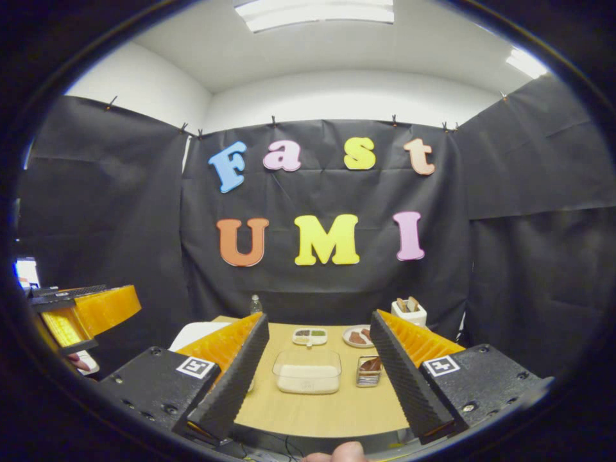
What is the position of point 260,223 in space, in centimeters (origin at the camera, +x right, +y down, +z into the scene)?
(-27.2, -4.9, 116.6)

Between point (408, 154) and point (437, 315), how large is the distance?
1194 mm

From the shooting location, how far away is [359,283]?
41.80 inches

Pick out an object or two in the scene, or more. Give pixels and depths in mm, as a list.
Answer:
- rice cooker (193, 332): 547 mm
- toaster (410, 316): 679 mm
- divided dish (308, 335): 847 mm
- chopstick holder (367, 373): 473 mm

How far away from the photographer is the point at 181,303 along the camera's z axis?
1024 mm

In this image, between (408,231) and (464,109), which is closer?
(408,231)

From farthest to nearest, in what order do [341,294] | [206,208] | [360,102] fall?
[360,102], [206,208], [341,294]

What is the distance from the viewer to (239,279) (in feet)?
3.710

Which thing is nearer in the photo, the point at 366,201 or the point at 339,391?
the point at 339,391

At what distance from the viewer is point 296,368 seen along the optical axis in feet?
1.836

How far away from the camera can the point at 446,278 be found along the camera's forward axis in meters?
1.005

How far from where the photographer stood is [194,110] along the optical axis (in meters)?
1.500

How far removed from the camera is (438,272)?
1025 millimetres

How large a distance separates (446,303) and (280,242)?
1.103 metres

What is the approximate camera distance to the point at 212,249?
114.1cm

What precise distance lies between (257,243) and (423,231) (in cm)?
96.2

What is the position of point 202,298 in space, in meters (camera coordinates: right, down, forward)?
(-0.674, 0.474, 1.118)

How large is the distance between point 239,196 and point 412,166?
1117 millimetres
